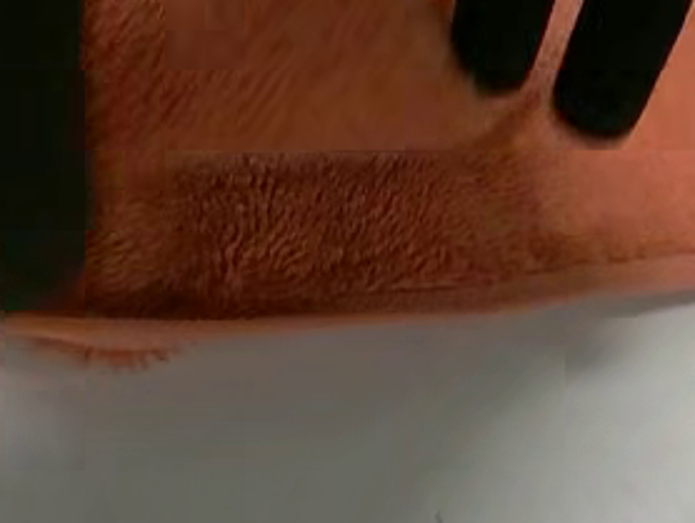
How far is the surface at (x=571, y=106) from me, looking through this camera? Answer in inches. 5.8 inches.
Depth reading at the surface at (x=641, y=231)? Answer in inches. 8.2 inches.
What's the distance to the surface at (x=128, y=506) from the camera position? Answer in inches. 5.1 inches.
